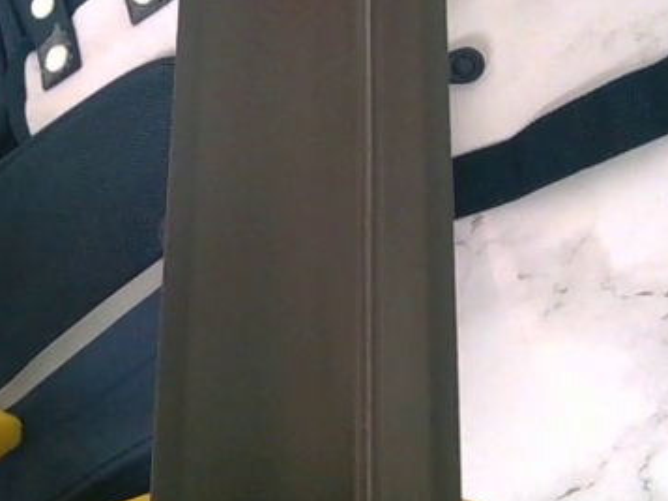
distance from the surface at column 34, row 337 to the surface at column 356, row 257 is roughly 12 inches
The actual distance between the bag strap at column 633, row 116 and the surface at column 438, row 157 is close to 8 inches.
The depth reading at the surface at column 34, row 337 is 13 inches.
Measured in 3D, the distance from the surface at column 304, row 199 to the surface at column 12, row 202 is 12 inches.
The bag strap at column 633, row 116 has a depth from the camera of 10 inches.
